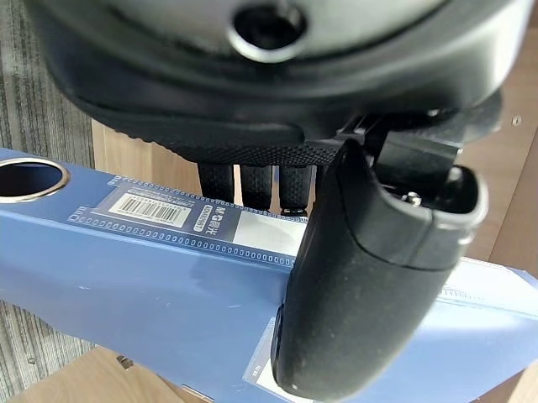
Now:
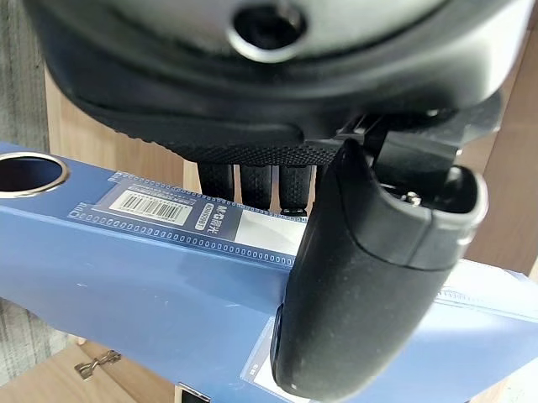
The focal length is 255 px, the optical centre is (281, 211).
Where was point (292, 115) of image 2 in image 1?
on the gripper
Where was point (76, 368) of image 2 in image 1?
[118, 359]
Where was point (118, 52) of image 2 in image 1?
on the gripper
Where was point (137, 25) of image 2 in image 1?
on the gripper
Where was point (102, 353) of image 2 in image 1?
hidden
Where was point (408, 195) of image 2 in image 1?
on the gripper
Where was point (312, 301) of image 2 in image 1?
on the gripper
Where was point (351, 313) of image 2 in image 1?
on the gripper
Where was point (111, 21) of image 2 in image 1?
on the gripper
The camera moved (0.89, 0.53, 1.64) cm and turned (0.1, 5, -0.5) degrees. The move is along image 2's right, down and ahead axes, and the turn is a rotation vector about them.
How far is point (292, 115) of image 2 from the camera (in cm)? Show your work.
Same point in image 1: it moves with the camera, so can't triangulate
Estimated depth ≈ 5.0 cm
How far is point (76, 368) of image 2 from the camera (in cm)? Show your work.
Same point in image 1: (118, 359)
Lens distortion: small
Corrected for the turn = (118, 359) rotated by (-0.1, -5, 0.5) degrees = (83, 367)
Disparity in x = 83 − 76 = 7 px, too small to triangulate
Estimated depth ≈ 58.4 cm
